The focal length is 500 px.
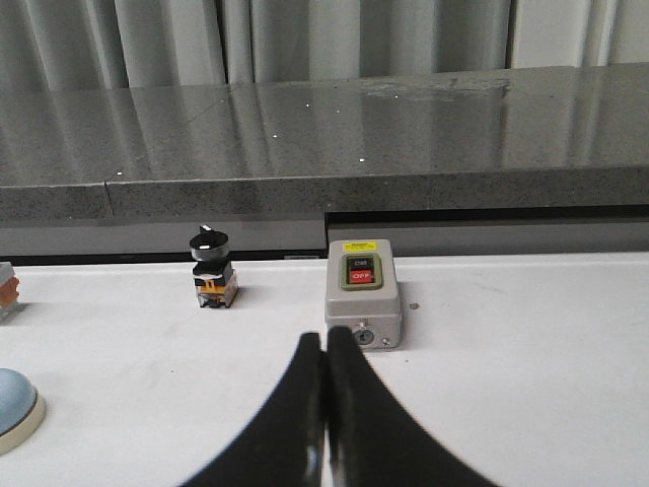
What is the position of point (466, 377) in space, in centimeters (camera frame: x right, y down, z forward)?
(10.5, 10.5, 36.3)

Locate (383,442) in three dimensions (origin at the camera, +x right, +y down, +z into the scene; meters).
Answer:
(0.009, 0.029, 0.070)

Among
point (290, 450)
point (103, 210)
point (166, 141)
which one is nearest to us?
point (290, 450)

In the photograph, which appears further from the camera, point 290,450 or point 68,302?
point 68,302

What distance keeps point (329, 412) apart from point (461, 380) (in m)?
0.29

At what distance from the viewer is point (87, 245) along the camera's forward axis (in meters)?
0.56

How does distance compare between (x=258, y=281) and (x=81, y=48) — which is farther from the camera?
(x=81, y=48)

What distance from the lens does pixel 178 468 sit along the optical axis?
310 mm

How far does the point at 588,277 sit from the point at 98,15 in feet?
3.39

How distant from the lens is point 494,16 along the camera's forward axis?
1000mm

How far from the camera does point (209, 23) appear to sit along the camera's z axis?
3.345 ft

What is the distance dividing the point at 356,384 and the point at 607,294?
0.44m

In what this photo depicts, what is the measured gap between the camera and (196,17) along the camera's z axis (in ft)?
3.33

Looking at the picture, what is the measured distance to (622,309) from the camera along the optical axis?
425mm

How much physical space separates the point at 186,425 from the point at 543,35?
39.26 inches

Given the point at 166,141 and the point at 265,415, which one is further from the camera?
the point at 166,141

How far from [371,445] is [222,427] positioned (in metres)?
0.30

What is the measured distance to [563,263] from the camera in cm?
49.8

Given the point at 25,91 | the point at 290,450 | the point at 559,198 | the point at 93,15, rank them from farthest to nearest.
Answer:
1. the point at 25,91
2. the point at 93,15
3. the point at 559,198
4. the point at 290,450

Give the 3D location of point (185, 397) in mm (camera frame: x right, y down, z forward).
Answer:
(-99, 120, 365)

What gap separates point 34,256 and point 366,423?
0.59 m

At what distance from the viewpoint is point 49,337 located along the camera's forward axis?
43.8 cm

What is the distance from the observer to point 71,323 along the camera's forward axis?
45.6 cm
